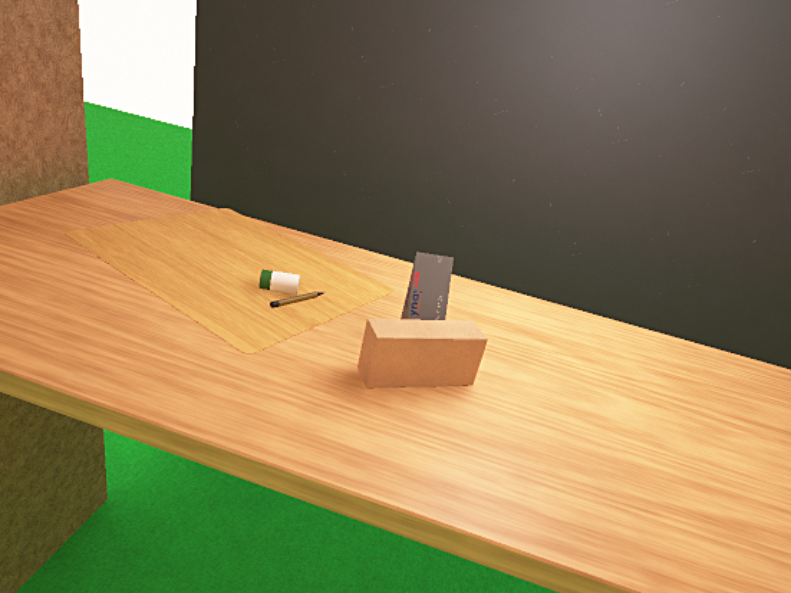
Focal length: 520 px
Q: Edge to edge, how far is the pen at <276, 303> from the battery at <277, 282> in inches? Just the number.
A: 0.3
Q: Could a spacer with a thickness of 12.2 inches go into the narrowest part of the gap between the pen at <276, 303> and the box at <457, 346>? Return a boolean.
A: False
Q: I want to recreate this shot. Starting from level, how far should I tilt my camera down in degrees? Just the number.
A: 25
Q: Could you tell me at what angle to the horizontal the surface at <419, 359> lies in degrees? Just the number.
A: 90
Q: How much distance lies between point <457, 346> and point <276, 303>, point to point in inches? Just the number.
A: 9.5
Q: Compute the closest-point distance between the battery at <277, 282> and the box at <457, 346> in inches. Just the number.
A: 6.5
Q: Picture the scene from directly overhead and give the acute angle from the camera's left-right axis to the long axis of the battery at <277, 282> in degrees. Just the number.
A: 4
